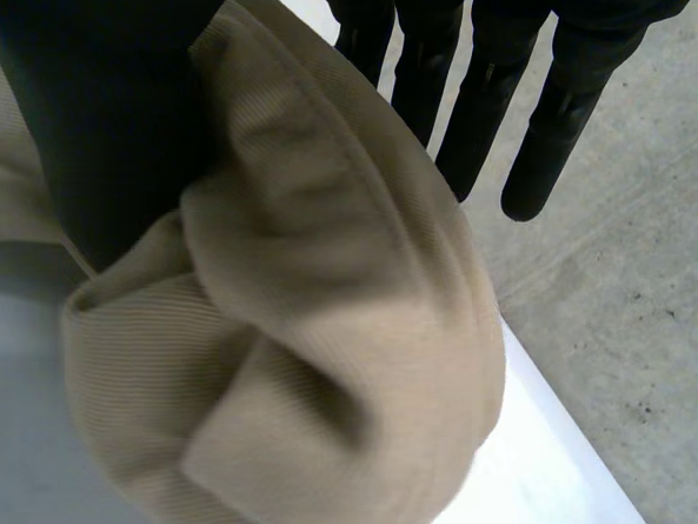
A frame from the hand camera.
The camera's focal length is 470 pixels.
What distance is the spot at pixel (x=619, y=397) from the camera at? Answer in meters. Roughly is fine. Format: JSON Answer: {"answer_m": 0.55}
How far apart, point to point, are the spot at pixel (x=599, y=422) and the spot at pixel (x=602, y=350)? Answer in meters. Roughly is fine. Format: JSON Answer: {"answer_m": 0.09}
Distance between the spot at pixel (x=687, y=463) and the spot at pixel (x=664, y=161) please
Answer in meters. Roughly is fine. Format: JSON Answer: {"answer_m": 0.36}
